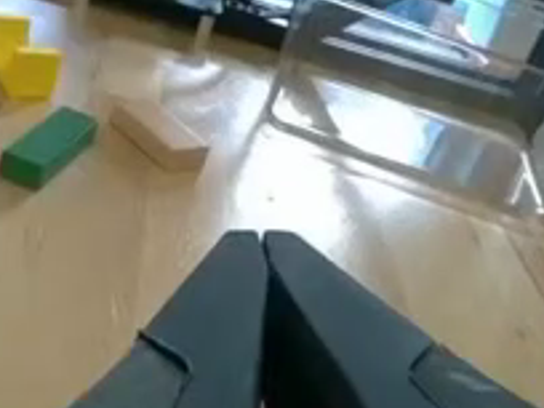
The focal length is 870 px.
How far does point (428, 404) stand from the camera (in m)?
0.066

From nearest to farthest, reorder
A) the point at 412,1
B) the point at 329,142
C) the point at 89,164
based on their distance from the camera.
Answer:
the point at 89,164 → the point at 329,142 → the point at 412,1

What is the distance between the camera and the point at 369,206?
0.559m

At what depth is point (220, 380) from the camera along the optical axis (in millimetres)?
68

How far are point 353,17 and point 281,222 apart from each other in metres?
0.178

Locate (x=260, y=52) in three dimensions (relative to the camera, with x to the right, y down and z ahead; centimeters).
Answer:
(-1.2, -13.3, 74.6)

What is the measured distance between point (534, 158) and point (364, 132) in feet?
0.395

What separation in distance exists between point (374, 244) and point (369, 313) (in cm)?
44.1

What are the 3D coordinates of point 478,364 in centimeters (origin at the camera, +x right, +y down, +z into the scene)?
(10.2, 7.9, 45.6)

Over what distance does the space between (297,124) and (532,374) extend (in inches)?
9.77

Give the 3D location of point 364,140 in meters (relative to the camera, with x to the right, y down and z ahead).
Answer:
(0.065, -0.048, 0.638)

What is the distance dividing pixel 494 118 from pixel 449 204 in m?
0.071

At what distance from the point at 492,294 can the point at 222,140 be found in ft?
0.627

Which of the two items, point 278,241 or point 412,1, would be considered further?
point 412,1

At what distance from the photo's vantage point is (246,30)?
0.760 m

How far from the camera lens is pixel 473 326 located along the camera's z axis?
1.590ft

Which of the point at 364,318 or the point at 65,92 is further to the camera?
the point at 65,92

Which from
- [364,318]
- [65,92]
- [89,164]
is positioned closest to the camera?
[364,318]

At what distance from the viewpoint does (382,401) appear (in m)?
0.066

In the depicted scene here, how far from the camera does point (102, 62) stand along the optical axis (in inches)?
24.15

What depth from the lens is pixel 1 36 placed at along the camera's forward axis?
536mm

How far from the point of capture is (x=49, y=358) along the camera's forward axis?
34.5cm
